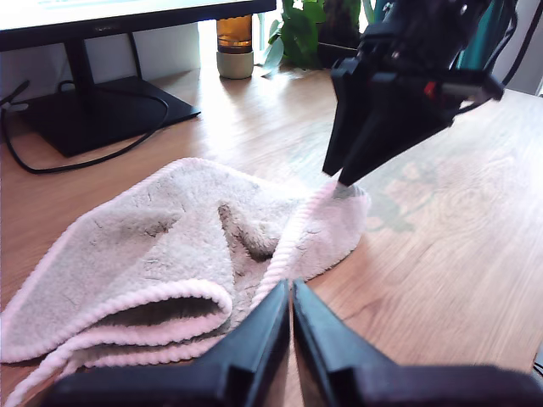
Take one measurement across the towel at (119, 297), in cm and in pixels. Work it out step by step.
Actual span ≈ 26.3 cm
Edges: (10, 362), (301, 190)
Apparent span = √((301 − 10)² + (362 − 190)²) = 338 px
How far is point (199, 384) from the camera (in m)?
0.055
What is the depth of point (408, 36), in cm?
26.4
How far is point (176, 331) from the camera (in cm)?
22.6
